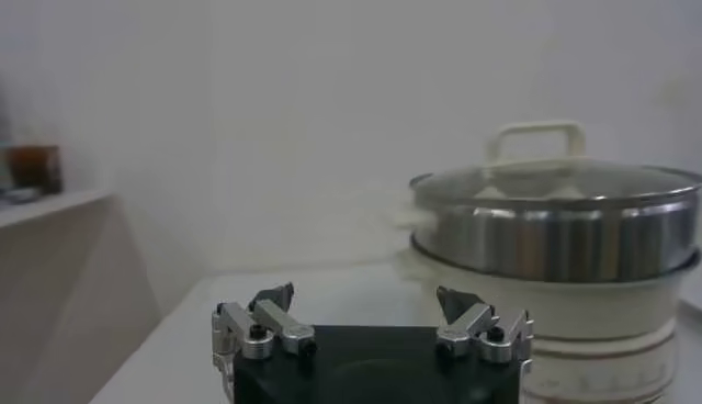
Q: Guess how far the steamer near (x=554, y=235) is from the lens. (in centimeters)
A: Around 30.0 cm
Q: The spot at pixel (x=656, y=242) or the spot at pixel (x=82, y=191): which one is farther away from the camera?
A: The spot at pixel (x=82, y=191)
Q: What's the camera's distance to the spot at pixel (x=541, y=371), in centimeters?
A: Around 33.5 cm
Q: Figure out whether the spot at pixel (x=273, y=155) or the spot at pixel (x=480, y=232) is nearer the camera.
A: The spot at pixel (x=480, y=232)
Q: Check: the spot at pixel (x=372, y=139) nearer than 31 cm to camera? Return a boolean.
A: False
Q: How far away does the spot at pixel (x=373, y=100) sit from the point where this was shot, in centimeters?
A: Around 72.9 cm
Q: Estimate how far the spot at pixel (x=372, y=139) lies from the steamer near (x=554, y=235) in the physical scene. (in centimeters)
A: Around 49.0 cm
